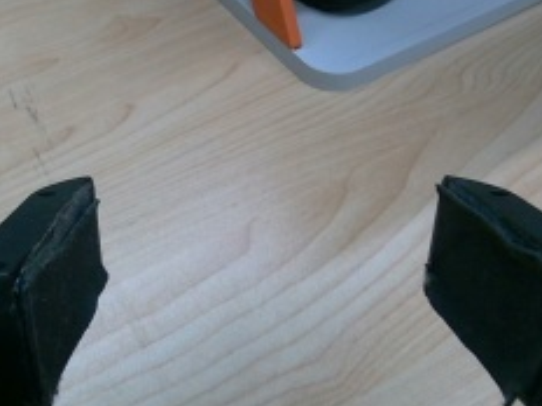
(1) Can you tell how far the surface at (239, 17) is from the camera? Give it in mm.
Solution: Roughly 312 mm.
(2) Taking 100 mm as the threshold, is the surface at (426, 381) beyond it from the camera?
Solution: Yes.
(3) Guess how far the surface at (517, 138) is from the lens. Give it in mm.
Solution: It's roughly 264 mm from the lens.
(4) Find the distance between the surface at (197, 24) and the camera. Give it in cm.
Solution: The camera is 31.0 cm from the surface at (197, 24).
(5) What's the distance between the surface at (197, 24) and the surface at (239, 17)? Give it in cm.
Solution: My estimate is 2.6 cm.
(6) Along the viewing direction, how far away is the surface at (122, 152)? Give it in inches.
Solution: Close to 9.7 in.
